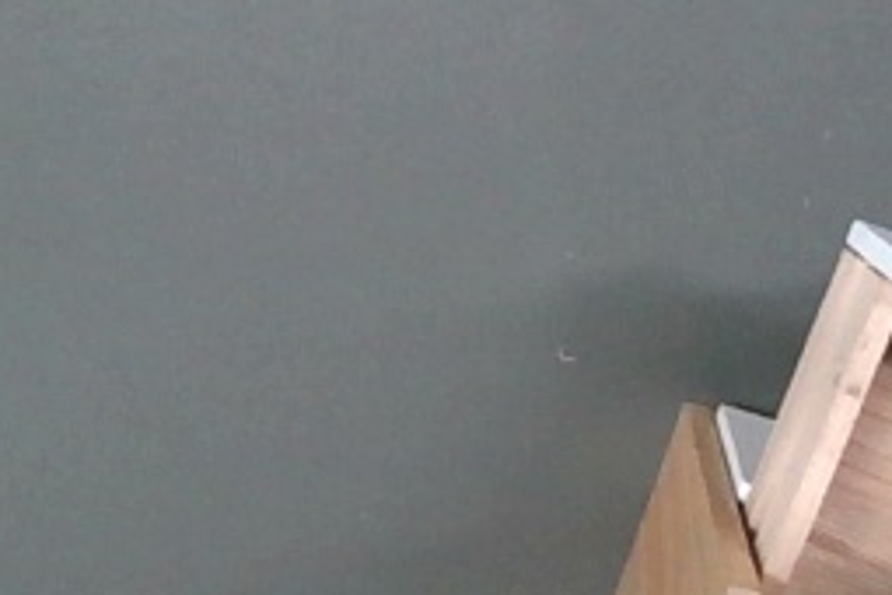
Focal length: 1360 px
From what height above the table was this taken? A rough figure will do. about 58 centimeters
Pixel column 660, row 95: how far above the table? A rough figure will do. about 0 centimeters
